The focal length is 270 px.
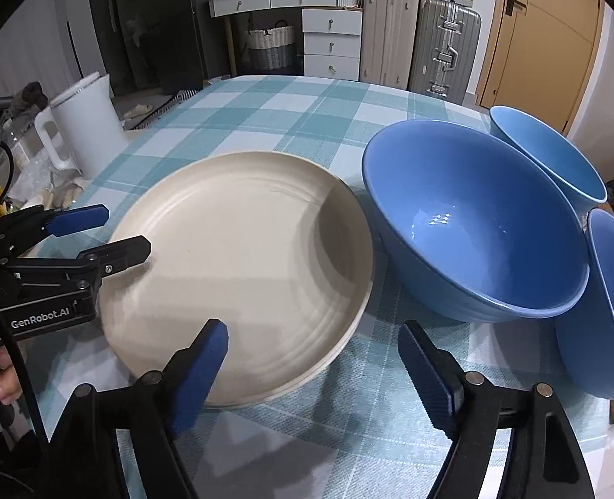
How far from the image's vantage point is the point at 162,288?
0.202 m

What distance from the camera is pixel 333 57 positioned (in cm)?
155.5

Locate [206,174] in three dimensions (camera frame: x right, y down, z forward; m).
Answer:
(-0.103, -0.077, 0.255)

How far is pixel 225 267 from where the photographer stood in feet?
0.724

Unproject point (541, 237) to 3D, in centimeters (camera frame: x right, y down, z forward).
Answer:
(21.4, -1.2, 17.5)

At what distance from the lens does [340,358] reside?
186 mm

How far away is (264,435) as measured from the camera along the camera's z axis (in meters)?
0.154

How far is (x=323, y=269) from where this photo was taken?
216 mm

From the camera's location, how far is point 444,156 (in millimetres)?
223

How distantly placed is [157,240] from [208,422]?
166 millimetres

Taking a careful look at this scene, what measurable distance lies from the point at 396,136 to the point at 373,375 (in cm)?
18.9

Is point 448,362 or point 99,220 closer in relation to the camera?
point 448,362

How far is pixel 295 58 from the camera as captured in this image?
69.24 inches

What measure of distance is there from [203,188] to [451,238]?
0.833 feet

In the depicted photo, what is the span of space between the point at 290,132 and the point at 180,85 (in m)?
2.417

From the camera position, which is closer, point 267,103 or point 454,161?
point 454,161

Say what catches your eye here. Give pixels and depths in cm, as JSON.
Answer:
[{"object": "big blue bowl", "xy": [470, 223], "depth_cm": 23.7}]

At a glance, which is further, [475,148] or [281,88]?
[281,88]
